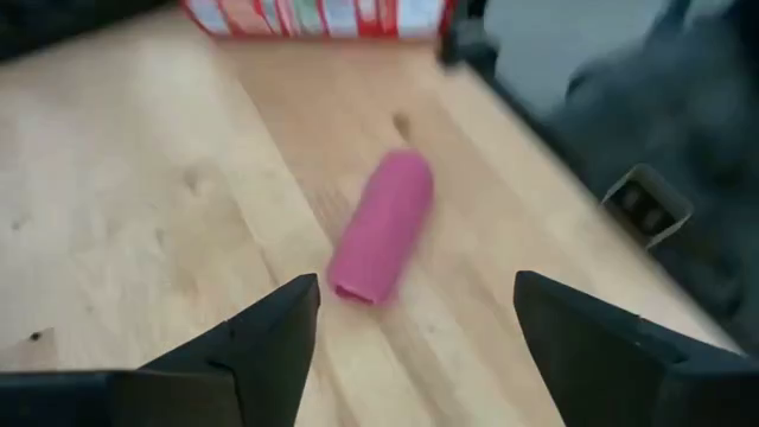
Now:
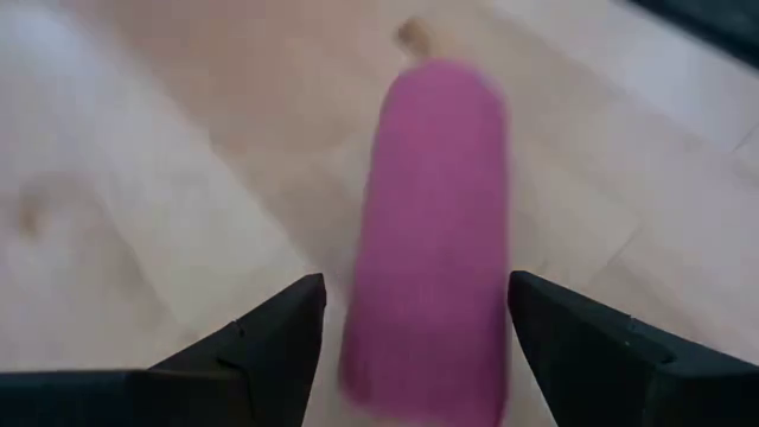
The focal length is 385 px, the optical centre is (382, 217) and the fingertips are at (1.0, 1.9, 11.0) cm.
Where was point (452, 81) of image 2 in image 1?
[407, 161]
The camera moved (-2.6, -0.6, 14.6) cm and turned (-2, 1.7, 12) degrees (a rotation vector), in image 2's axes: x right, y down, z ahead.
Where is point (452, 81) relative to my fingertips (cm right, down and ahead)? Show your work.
Same point in image 1: (407, 161)
Lens distortion: small
Corrected for the turn = (407, 161) rotated by (2, -1.7, -12) degrees = (382, 145)
Disparity in x = 382 − 452 = -70 px
Pixels from centre = 382 − 382 = 0 px
Depth = (focal length × move right − pixels from centre × move ahead) / disparity = (385 × (-2.6) − 0 × 14.6) / (-70) = (-1001 − 0) / (-70) = -1001 / (-70) = 14.3 cm
Right of the camera = (x − centre x) × depth / focal length = (452 − 382) × 14.3 / 385 = 2.6 cm
Down from the camera = (y − centre y) × depth / focal length = (81 − 217) × 14.3 / 385 = -5.1 cm
From the fingertips = (right, down, depth) − fingertips = (2.6, -5.1, 14.3) − (1.0, 1.9, 11.0) = (1.6, -7.0, 3.3) cm
Would the fingertips close on that exact spot? no
